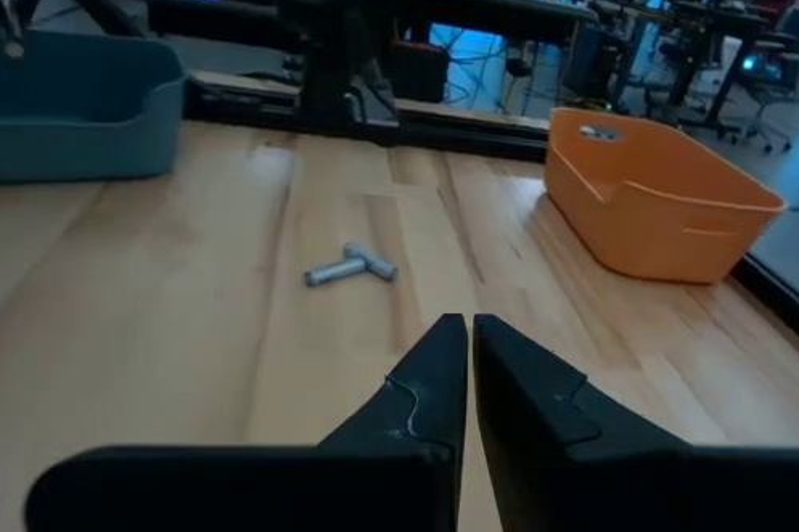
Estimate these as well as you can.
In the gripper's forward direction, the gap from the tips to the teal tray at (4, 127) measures 25.7 cm.
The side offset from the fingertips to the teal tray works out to 28.6 cm left.
